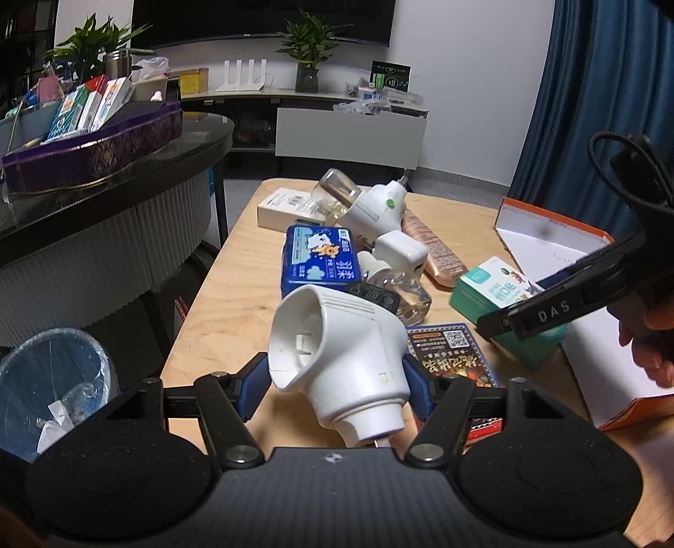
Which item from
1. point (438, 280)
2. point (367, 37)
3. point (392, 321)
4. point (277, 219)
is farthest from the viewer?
point (367, 37)

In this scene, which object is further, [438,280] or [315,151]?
[315,151]

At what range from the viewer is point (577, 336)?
0.243 meters

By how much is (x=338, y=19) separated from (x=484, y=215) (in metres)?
1.393

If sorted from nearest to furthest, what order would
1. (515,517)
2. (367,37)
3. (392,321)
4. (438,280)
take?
(515,517), (392,321), (438,280), (367,37)

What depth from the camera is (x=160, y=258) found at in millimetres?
464

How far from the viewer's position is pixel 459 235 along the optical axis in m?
0.386

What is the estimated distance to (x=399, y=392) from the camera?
0.116m

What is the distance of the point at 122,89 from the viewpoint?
378 mm

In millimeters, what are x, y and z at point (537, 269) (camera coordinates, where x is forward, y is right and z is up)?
(336, 251, 25)

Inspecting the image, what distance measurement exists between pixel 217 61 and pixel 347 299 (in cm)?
176.3

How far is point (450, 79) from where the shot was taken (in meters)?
1.342

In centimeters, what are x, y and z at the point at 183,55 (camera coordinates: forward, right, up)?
(120.1, -83.0, 126.8)

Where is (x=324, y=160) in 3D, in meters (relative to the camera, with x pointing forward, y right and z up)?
(1.679, -0.069, 0.731)

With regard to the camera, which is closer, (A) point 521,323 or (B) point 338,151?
(A) point 521,323

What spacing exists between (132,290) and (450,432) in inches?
19.62

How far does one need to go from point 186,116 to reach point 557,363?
34.05 inches

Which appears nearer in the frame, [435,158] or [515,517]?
[515,517]

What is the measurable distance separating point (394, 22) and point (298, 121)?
0.829 meters

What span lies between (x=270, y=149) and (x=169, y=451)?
1417 millimetres

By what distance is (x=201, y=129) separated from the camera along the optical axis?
1.725ft

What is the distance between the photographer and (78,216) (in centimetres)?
25.0

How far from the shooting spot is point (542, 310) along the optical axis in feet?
0.489
